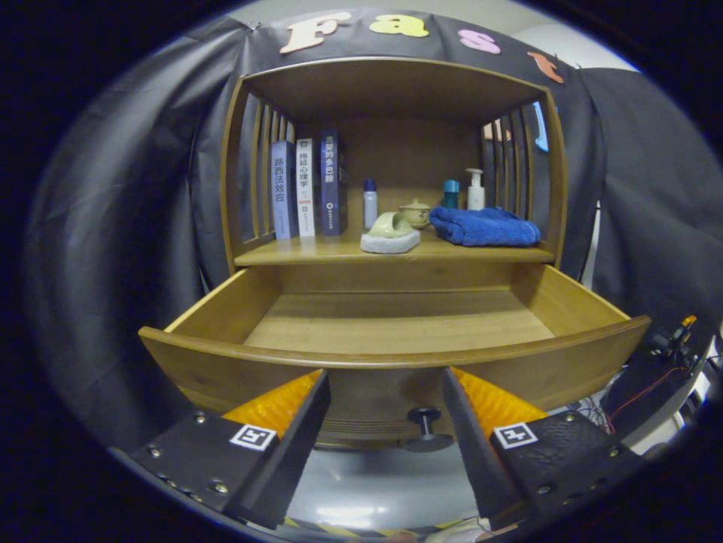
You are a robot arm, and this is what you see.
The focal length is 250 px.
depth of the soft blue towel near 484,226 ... 0.360 m.
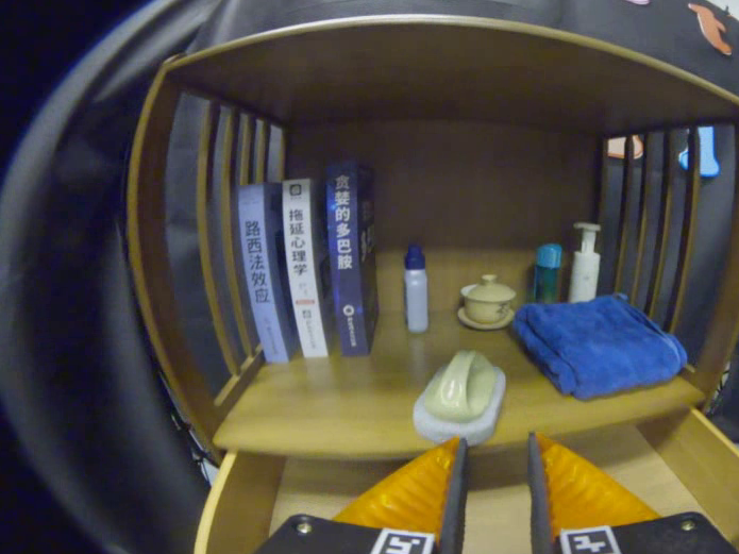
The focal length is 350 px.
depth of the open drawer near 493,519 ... 0.265 m.
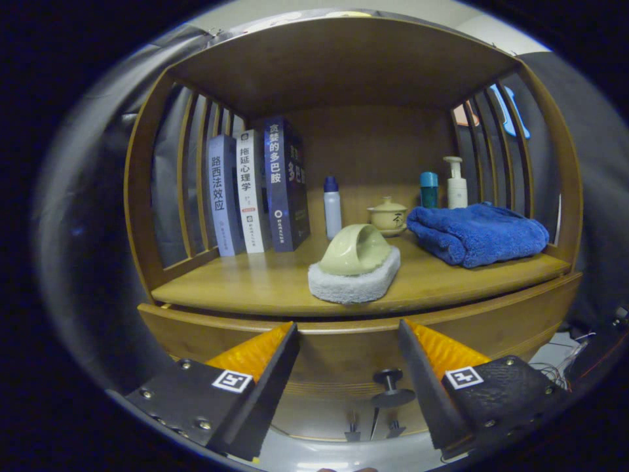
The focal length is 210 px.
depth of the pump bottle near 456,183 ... 0.364 m.
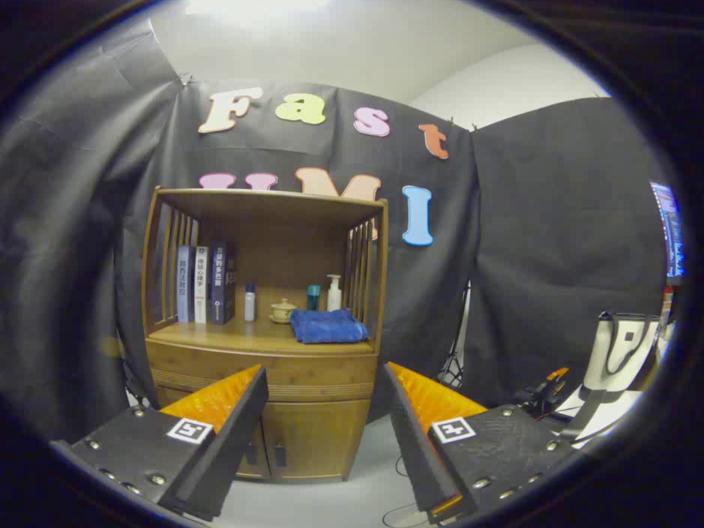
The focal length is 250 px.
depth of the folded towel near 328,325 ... 0.560 m.
